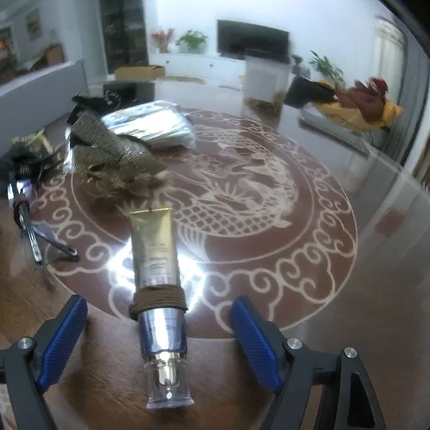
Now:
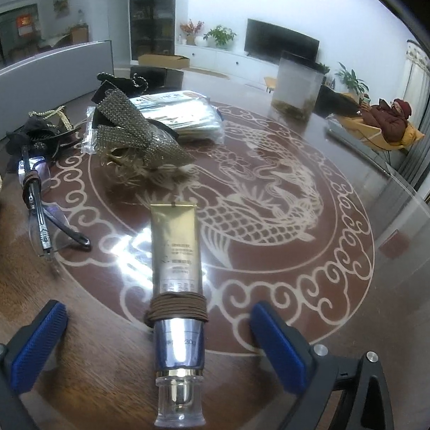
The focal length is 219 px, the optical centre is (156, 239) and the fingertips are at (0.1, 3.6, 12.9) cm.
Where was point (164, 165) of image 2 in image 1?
[140, 175]
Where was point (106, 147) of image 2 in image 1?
[84, 165]
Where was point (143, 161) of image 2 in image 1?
[119, 173]
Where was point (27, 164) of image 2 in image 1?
[15, 189]
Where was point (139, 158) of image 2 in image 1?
[115, 172]
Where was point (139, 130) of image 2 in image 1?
[110, 146]
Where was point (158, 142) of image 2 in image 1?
[129, 155]
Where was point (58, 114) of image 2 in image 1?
[39, 138]
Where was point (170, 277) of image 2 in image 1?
[149, 273]
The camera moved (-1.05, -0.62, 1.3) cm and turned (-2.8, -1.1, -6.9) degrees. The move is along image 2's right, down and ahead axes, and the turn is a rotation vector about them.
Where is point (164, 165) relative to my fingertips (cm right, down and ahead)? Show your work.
Match in image 1: (140, 175)
Lens distortion: too large to triangulate
Depth by eye ≈ 19.2 cm
Right of the camera ≈ 0.8 cm
Down from the camera ≈ -6.7 cm
Offset = (right, down, depth) − fingertips = (0.8, -6.7, 19.2) − (0.1, 3.6, 12.9) = (0.7, -10.3, 6.3) cm
Is that point where the fingertips would close? no
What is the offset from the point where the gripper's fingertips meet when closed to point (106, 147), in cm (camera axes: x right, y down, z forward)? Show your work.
Match in image 1: (84, 165)
Lens distortion: too large to triangulate
Depth by eye ≈ 15.1 cm
Right of the camera ≈ -3.7 cm
Down from the camera ≈ -6.9 cm
Offset = (right, down, depth) − fingertips = (-3.7, -6.9, 15.1) − (0.1, 3.6, 12.9) = (-3.8, -10.5, 2.2) cm
Is that point where the fingertips would close? no
